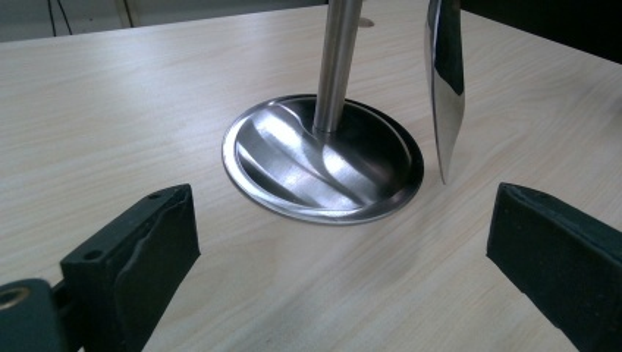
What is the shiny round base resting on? A light wood-grain tabletop
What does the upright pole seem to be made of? The upright pole seems to be made of metal, probably steel.
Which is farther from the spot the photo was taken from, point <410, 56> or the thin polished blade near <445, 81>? point <410, 56>
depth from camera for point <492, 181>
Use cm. 23.1 cm
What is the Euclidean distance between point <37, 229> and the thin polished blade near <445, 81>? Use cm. 22.2 cm
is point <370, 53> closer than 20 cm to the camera no
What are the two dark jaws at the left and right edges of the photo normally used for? Gripping objects
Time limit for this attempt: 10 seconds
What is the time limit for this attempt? The time limit for this attempt is 10 seconds.
